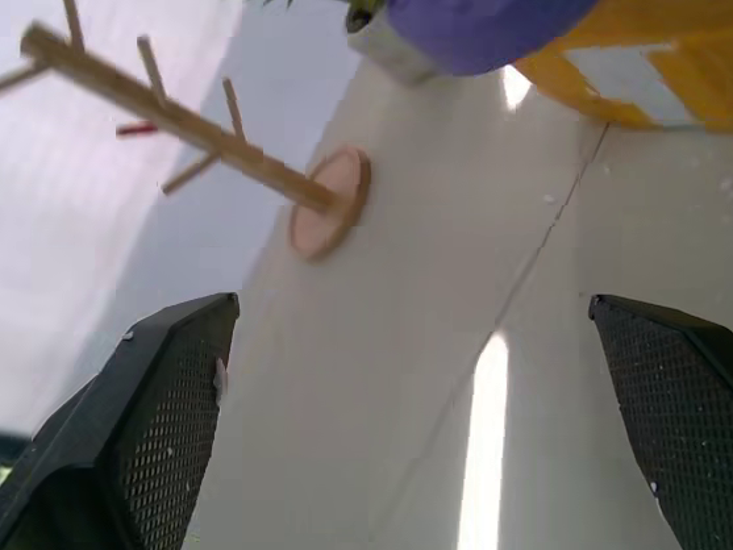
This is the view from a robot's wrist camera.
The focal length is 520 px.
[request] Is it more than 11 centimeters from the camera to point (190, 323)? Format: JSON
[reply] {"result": false}
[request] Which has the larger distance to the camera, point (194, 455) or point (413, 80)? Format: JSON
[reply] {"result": "point (413, 80)"}
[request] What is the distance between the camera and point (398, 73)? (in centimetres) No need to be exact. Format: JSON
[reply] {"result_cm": 50}
